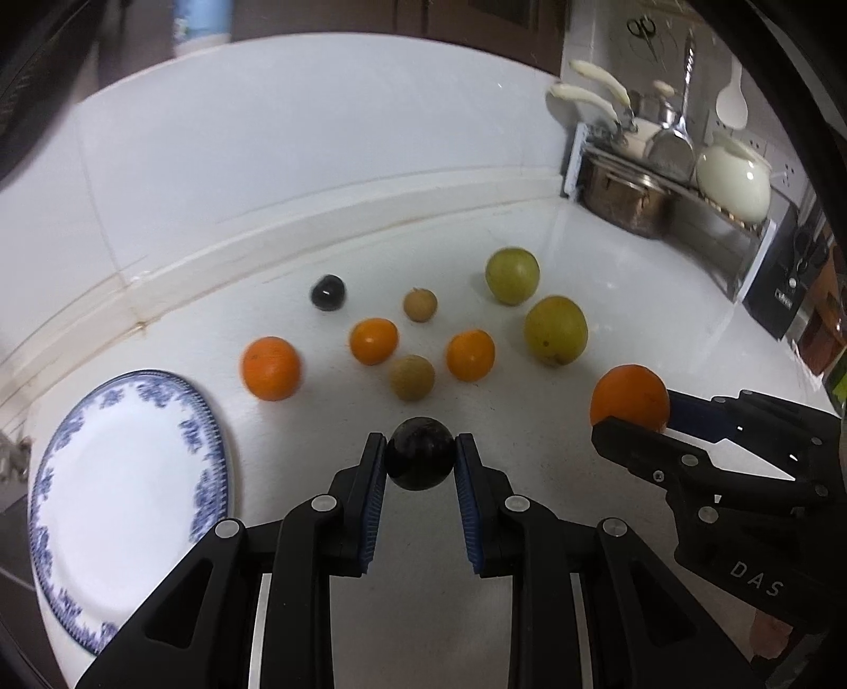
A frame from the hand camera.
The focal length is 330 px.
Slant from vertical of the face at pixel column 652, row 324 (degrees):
90
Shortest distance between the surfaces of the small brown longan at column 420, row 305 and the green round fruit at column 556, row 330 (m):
0.067
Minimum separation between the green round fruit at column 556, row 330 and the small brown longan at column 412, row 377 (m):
0.071
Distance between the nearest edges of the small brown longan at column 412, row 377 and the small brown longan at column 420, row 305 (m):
0.055
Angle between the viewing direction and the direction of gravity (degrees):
46
